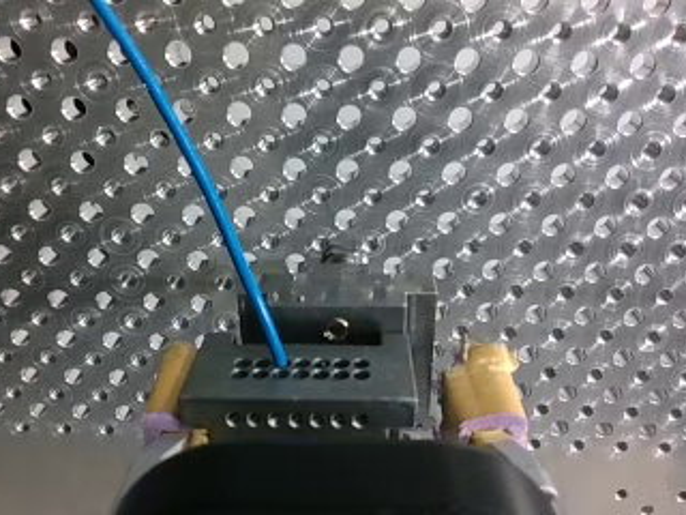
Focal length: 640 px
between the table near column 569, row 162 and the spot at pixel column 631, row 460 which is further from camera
spot at pixel column 631, row 460
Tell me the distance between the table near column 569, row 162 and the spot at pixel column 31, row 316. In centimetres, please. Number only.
22.8
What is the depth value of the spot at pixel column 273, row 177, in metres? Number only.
0.245
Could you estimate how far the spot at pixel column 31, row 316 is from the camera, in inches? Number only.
10.8
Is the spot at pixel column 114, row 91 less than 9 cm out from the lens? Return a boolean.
False
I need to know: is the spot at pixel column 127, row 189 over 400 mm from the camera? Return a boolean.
False
